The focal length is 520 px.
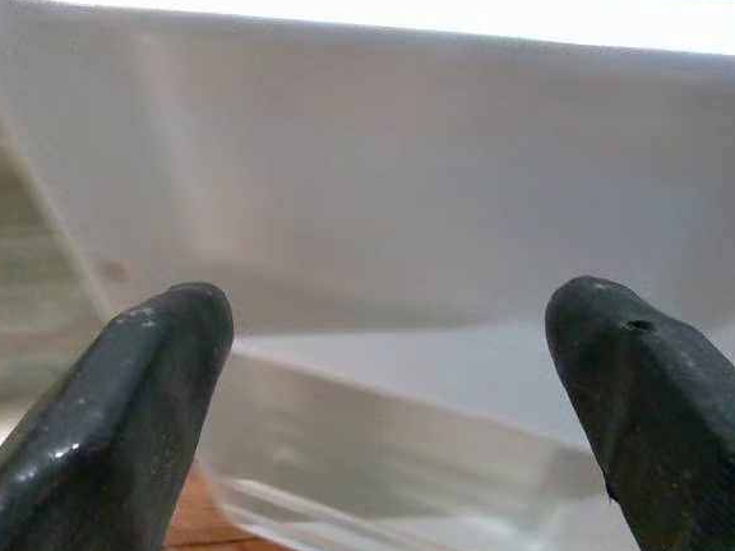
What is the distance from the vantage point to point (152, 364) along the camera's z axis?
66mm

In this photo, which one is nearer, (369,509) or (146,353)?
(146,353)

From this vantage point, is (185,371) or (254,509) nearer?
(185,371)

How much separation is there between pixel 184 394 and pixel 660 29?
140 millimetres

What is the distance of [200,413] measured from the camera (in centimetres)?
8.7

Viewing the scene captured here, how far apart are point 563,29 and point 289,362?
0.833 ft

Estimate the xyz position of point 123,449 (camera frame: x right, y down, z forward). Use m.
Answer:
(-0.028, 0.020, 0.059)

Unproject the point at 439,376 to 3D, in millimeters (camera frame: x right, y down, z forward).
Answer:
(44, 63, 322)

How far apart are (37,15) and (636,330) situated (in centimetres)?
22.0

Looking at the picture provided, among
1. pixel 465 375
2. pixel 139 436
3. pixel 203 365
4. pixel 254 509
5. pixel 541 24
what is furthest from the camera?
pixel 254 509

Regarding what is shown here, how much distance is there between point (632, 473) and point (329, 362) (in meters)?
0.269

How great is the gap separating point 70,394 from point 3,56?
201 mm

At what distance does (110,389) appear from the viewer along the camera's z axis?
2.40 inches

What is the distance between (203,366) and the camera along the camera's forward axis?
0.085 metres

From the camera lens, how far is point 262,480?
0.517m

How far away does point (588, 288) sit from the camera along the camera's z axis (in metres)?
0.093

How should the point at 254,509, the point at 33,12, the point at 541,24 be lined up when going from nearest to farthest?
the point at 541,24, the point at 33,12, the point at 254,509

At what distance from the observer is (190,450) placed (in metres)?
0.083

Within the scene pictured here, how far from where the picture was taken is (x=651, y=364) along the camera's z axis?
0.227 ft

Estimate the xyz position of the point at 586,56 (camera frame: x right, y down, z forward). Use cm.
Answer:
(5.9, -5.9, 14.0)

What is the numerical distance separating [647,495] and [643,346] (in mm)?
20

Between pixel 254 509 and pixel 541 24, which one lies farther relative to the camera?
pixel 254 509

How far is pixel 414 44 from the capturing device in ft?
0.503
